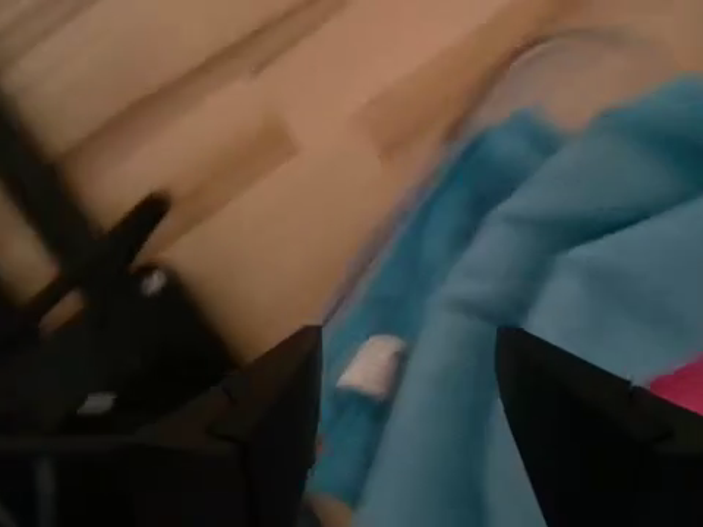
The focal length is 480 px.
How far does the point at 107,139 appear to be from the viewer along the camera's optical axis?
230mm

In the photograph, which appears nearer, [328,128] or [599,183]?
[599,183]

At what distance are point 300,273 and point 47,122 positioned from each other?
0.140 meters

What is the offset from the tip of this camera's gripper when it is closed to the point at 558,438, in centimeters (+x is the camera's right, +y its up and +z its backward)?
(1.9, -0.9, 3.2)

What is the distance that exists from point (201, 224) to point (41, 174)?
75 millimetres

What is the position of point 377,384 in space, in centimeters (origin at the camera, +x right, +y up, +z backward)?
(1.0, -4.7, -18.4)

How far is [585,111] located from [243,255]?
180mm

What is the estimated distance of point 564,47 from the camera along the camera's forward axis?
0.225 meters

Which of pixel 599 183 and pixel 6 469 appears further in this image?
pixel 599 183

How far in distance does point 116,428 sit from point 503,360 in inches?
6.19

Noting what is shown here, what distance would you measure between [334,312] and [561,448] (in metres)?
0.158

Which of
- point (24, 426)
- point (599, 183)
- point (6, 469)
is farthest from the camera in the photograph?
point (24, 426)

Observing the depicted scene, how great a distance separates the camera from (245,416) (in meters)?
0.064

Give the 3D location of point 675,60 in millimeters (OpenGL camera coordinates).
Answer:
(160, 100, -225)

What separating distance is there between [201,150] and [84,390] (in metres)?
0.119

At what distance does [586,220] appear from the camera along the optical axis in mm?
156

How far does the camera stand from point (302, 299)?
0.756ft

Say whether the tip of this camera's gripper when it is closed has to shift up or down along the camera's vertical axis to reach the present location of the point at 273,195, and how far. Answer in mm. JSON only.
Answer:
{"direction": "up", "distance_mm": 53}

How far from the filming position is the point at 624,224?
0.507 ft

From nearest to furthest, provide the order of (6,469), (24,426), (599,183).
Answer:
1. (6,469)
2. (599,183)
3. (24,426)

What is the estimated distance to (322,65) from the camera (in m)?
0.226

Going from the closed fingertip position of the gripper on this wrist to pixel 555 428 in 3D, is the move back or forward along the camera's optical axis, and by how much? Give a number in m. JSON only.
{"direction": "back", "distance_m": 0.031}

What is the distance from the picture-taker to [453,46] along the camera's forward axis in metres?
0.225

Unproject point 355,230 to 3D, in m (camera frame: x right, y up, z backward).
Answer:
(0.002, 0.016, -0.229)

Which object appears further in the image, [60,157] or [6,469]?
[60,157]

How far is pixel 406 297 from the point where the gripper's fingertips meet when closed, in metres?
0.080

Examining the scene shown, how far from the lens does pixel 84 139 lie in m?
0.230
